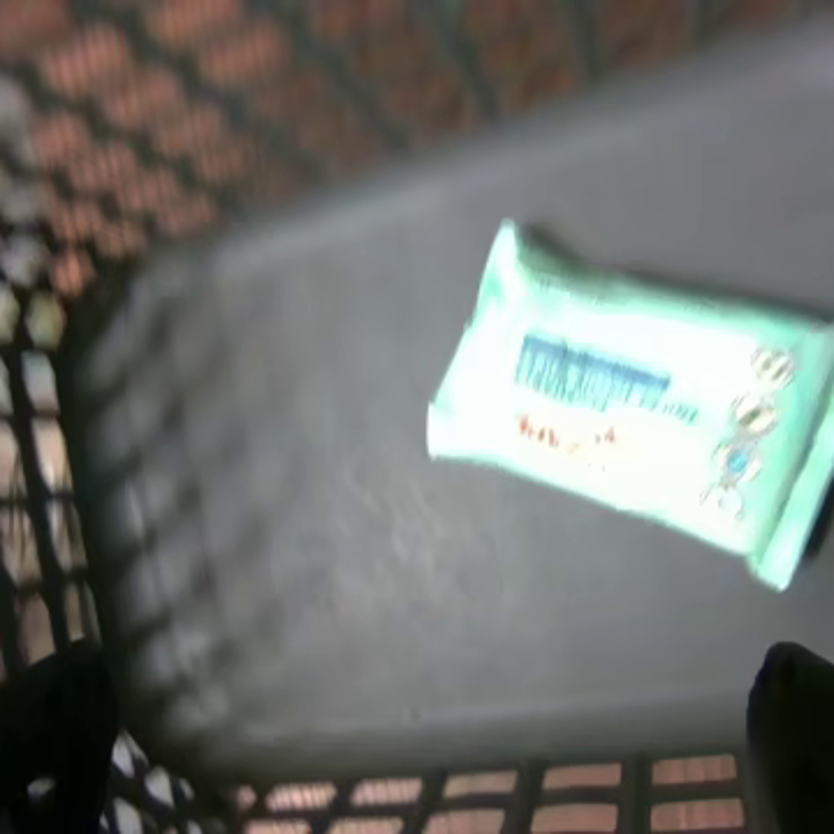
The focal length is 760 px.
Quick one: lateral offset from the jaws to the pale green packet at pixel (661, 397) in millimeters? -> 82 millimeters right
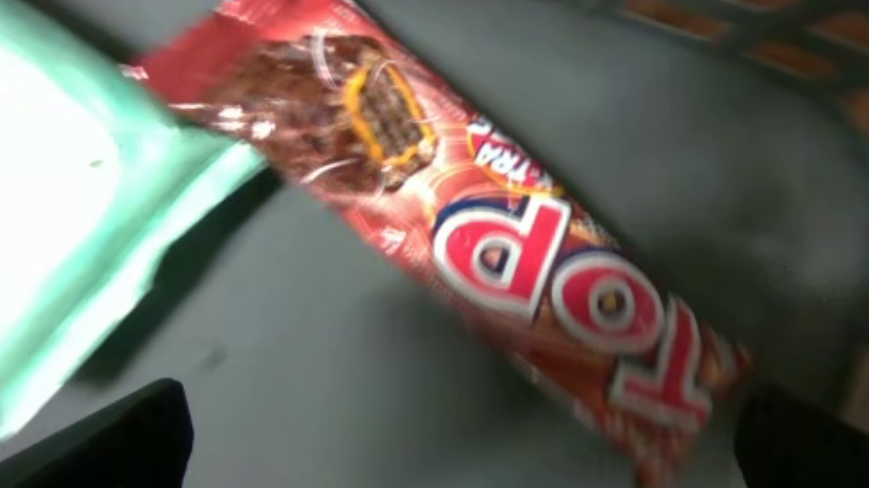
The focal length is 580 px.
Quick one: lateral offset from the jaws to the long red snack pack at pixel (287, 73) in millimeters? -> 41 millimeters left
